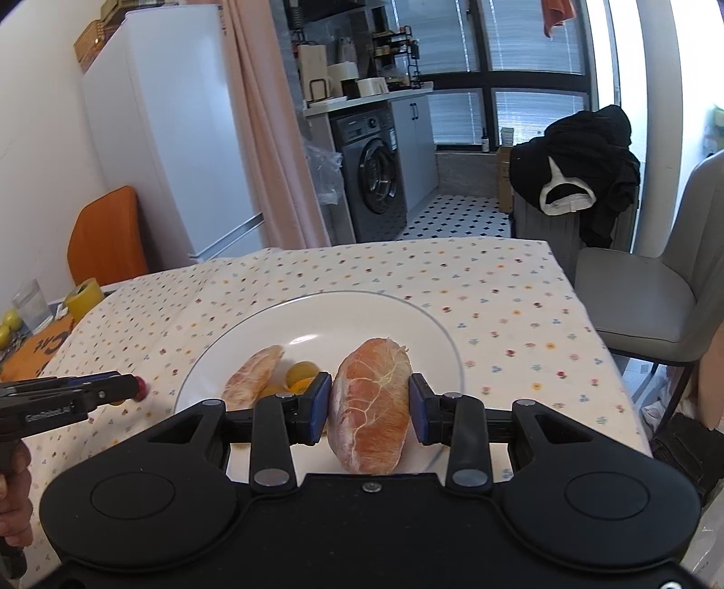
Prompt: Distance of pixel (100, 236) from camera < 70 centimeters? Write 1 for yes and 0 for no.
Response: 0

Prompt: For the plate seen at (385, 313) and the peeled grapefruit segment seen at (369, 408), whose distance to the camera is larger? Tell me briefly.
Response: The plate is farther.

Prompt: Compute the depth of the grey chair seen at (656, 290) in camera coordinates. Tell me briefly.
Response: The camera is 69.1 centimeters from the grey chair seen at (656, 290).

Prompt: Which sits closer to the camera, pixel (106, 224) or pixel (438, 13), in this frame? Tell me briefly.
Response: The nearer one is pixel (106, 224).

